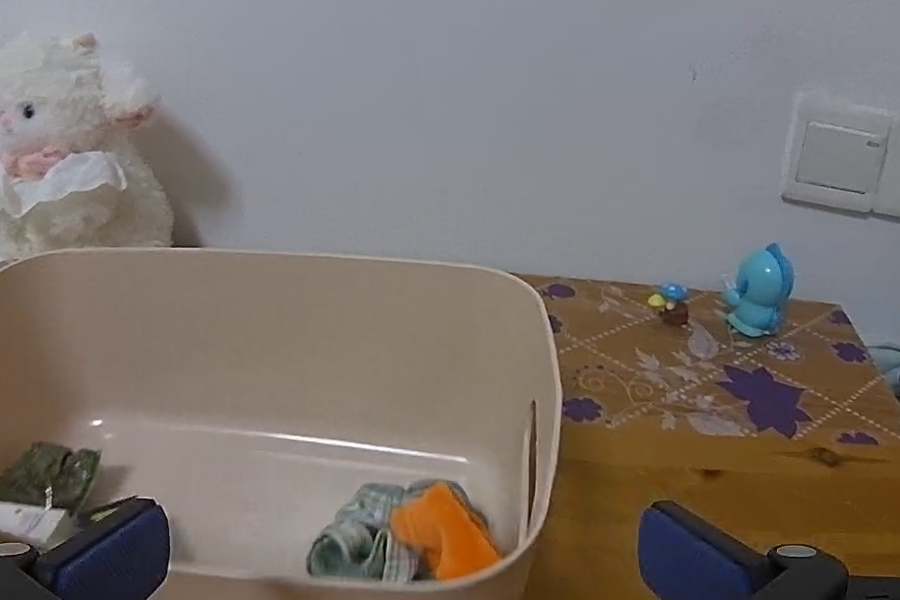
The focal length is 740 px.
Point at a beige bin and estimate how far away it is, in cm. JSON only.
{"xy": [240, 390], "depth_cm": 41.5}
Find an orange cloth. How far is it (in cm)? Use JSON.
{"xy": [437, 523], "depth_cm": 30.4}
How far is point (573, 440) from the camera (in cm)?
43.2
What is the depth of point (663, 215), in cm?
58.1
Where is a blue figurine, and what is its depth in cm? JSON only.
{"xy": [765, 279], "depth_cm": 50.6}
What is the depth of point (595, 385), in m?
0.479
